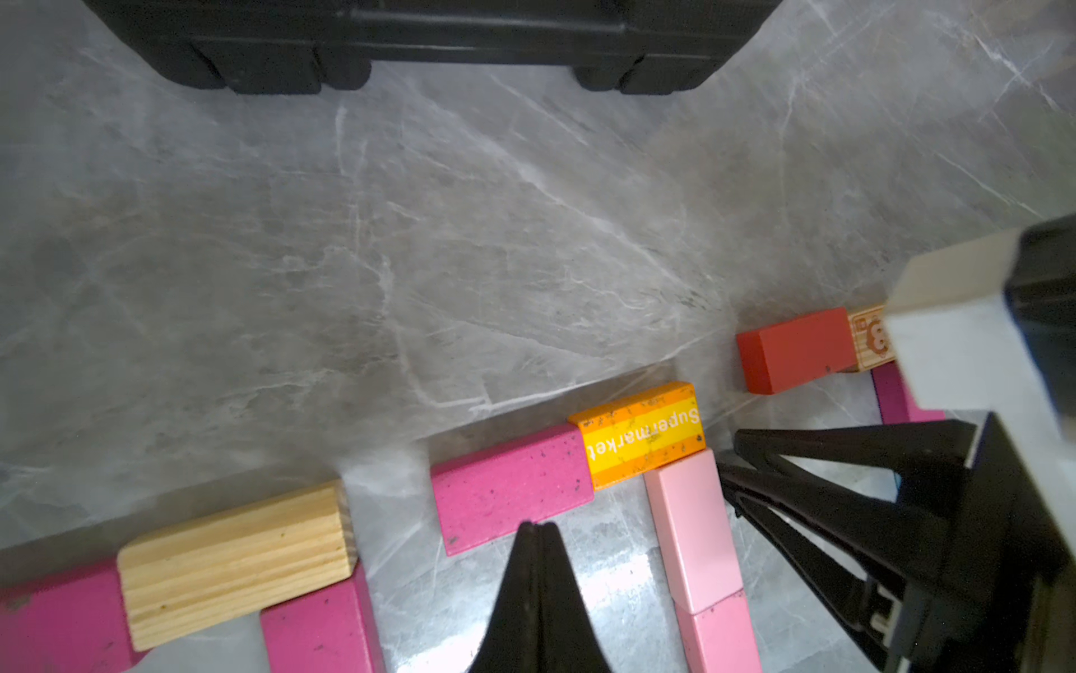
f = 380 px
To fit around the red block at (790,354), the fingers should spread 3.0 centimetres.
The width across the wooden monkey block at (226,564) works out to 3.1 centimetres.
From where the picture was taken, the red block at (790,354) is about 18.7 centimetres away.
